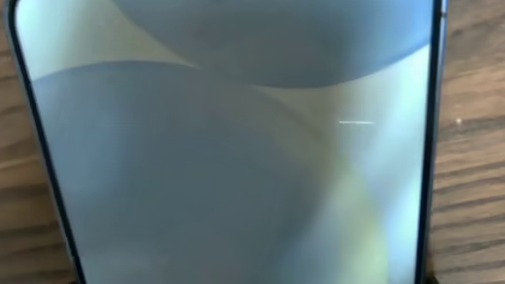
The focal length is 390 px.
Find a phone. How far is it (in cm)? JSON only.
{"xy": [232, 71], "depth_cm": 6.9}
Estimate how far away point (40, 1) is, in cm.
6.6
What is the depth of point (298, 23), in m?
0.066
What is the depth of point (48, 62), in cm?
6.9
